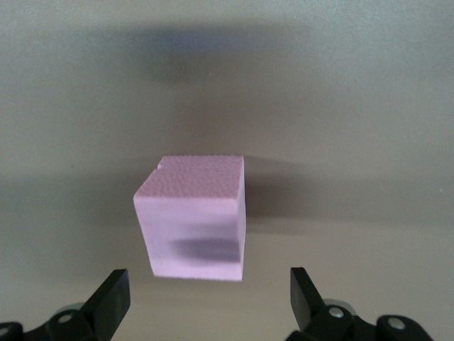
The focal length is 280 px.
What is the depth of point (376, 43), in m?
0.157
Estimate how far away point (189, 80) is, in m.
0.181
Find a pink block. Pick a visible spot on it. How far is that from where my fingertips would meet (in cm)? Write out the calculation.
Where the fingertips would meet: pixel (210, 271), depth: about 16.4 cm
Pink block: pixel (189, 205), depth: about 15.2 cm
Forward = object depth - fingertip depth = 15.2 - 16.4 = -1.2 cm
Right of the fingertips: about -1.1 cm
Down from the fingertips: about -4.1 cm
Straight-line distance = sqrt(forward^2 + right^2 + down^2) = sqrt((-1.2)^2 + (-1.1)^2 + (-4.1)^2) = 4.4 cm
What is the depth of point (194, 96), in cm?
18.5
